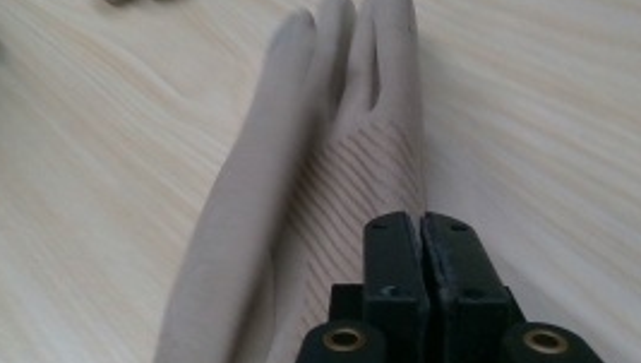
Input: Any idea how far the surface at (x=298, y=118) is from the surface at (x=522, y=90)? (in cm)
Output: 8.4 cm
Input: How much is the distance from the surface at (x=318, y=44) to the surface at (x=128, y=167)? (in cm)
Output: 8.7 cm
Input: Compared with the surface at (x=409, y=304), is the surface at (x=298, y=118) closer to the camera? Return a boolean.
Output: false
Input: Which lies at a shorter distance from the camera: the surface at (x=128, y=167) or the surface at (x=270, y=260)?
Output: the surface at (x=270, y=260)
